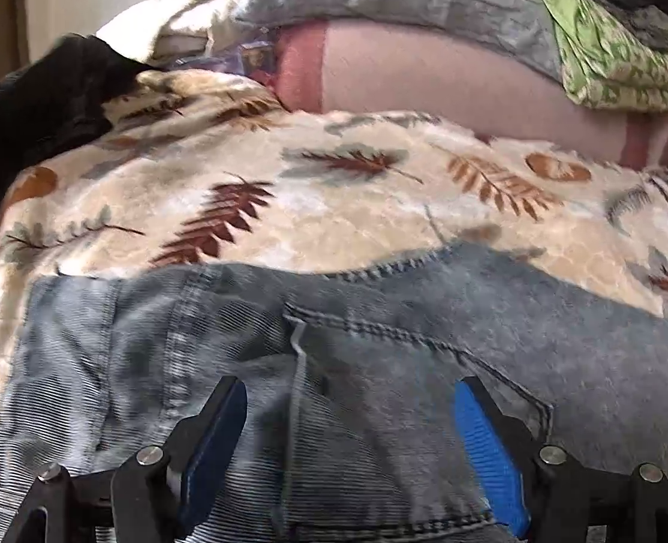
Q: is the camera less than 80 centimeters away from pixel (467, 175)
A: Yes
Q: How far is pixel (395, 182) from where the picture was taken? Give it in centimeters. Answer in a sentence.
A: Relative to the camera, pixel (395, 182) sits at a depth of 35.8 centimeters.
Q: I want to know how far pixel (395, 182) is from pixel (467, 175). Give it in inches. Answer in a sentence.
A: Measured point to point, pixel (395, 182) and pixel (467, 175) are 3.7 inches apart.
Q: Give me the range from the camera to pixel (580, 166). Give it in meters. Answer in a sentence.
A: Seen from the camera, pixel (580, 166) lies at a depth of 0.496 meters.
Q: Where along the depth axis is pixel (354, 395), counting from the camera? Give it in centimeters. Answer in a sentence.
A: Along the camera's viewing axis, pixel (354, 395) is 14.9 centimeters out.
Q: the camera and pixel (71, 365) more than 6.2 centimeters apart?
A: Yes
